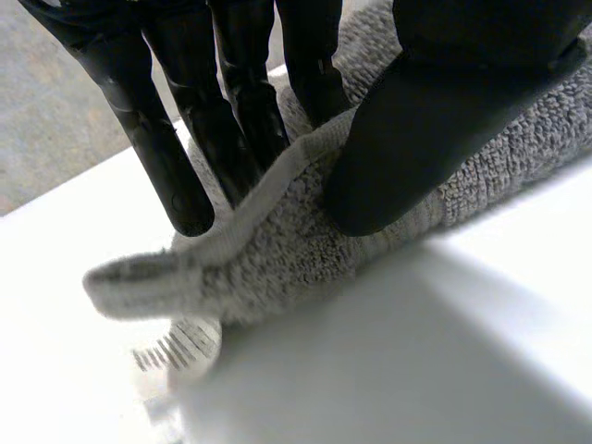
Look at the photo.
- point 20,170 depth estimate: 55.8 centimetres.
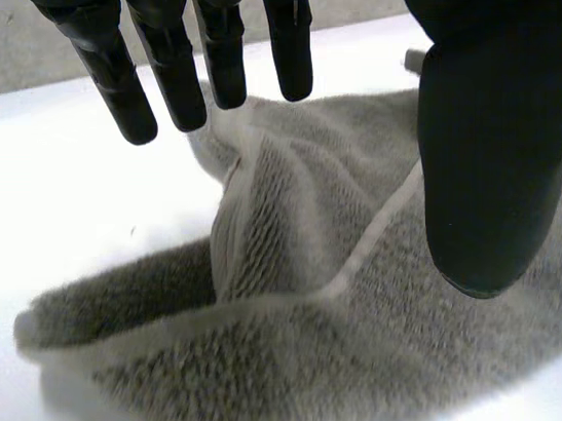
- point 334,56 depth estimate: 64.9 centimetres.
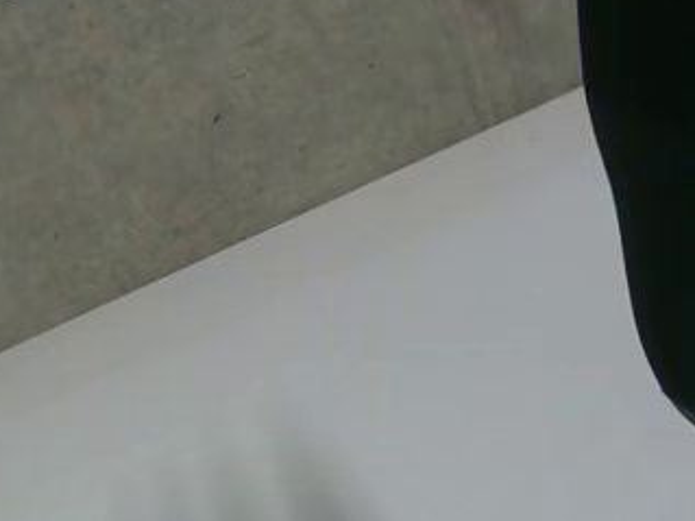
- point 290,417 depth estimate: 40.6 centimetres.
